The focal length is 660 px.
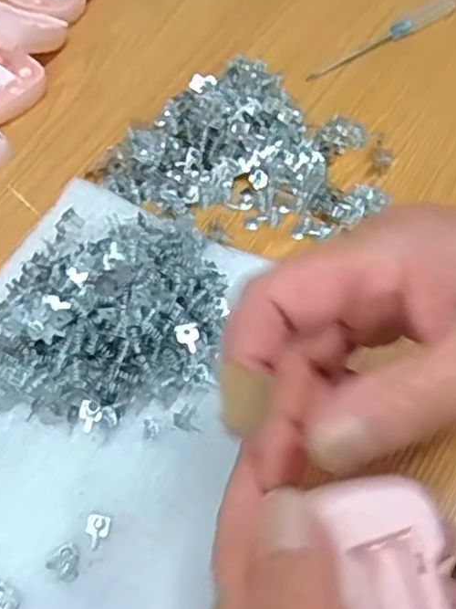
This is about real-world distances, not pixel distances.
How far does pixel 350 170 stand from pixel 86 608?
0.907 feet

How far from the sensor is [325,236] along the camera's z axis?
0.373 metres

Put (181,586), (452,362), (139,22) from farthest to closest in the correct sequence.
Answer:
1. (139,22)
2. (181,586)
3. (452,362)

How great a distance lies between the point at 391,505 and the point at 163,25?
407mm

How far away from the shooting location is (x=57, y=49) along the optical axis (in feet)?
1.526

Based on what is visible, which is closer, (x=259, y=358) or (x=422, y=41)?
(x=259, y=358)

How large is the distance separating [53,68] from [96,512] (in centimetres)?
32.2

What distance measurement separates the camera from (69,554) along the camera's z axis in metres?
0.272

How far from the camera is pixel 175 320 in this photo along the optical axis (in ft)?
1.021

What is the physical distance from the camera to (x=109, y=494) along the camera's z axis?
28.6cm

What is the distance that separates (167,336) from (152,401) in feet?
0.102

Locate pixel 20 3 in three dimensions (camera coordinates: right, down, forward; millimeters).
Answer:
(-151, -218, 490)

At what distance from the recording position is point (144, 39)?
487mm

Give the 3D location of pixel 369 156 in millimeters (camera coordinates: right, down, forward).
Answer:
(84, -87, 399)

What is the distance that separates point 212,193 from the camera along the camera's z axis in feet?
1.275

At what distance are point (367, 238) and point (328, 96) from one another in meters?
0.265

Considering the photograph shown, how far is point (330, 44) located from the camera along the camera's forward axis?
1.783 ft

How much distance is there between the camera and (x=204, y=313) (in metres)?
0.324

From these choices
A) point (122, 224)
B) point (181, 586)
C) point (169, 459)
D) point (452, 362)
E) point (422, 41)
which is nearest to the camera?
point (452, 362)

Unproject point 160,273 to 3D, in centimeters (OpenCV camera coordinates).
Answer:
(-3.4, -1.5, 32.4)

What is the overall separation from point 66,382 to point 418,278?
0.178 metres

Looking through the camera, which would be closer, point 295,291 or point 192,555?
point 295,291
